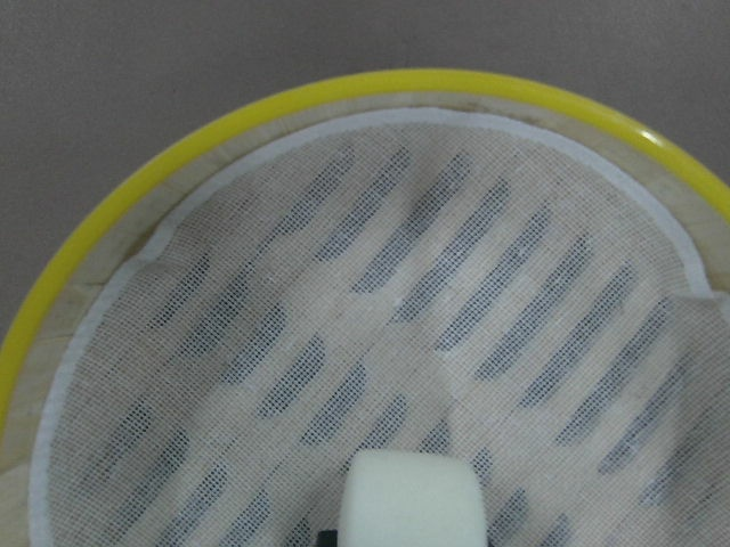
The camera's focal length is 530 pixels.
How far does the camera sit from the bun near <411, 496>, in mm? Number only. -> 116
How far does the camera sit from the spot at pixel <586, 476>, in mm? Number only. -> 165
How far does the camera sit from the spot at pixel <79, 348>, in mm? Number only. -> 149
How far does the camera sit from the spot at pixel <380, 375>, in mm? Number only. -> 165
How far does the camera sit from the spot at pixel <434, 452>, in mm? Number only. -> 165
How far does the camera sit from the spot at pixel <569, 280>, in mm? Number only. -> 167
